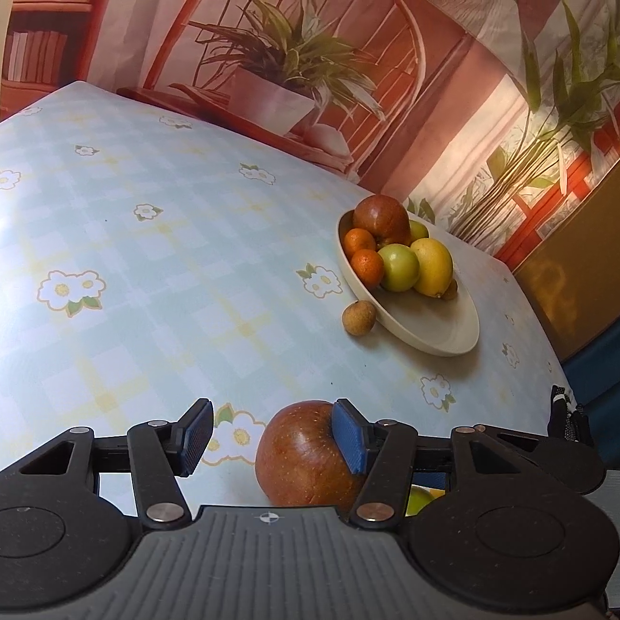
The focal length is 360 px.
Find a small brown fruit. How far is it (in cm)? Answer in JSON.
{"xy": [357, 317], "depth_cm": 27.6}
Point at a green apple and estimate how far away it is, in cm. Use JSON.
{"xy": [400, 261], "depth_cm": 31.2}
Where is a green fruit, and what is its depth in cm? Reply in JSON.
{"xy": [418, 231], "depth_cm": 37.4}
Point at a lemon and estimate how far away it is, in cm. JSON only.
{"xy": [434, 259], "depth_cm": 33.3}
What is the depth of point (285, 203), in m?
0.37
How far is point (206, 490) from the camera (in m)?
0.17
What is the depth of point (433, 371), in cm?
31.0
